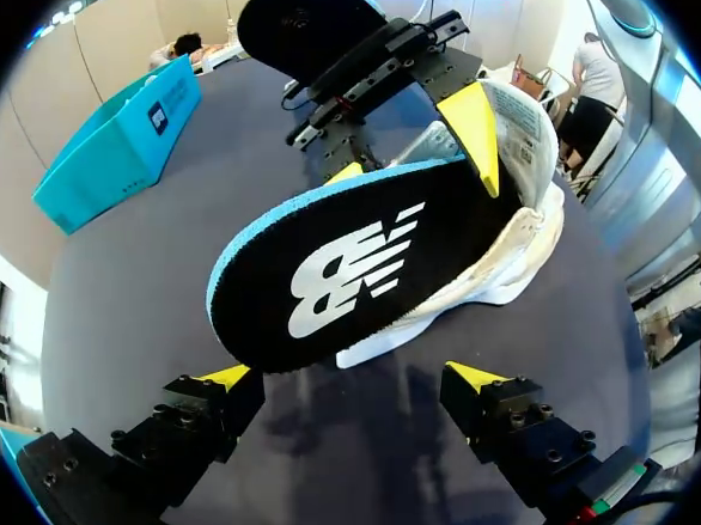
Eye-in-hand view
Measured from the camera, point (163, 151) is 309 mm away.
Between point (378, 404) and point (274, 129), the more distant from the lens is point (274, 129).
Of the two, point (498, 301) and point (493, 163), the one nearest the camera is point (493, 163).
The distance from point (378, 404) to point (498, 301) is 134 mm.
